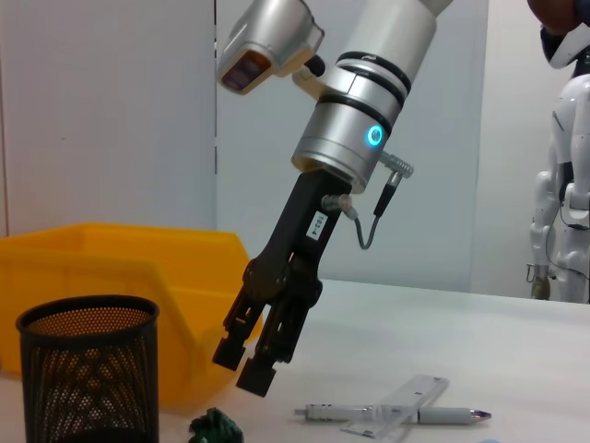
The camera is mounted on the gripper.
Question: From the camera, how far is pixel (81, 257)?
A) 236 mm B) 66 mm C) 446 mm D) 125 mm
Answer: C

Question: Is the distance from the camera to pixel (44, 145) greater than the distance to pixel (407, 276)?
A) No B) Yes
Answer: A

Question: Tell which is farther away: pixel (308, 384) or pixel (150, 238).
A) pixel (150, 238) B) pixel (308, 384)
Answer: A

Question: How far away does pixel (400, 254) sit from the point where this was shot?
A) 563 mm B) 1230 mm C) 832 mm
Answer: C

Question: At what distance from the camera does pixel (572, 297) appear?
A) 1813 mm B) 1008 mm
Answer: A

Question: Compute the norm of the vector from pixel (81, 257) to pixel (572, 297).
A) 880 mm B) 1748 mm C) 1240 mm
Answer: B

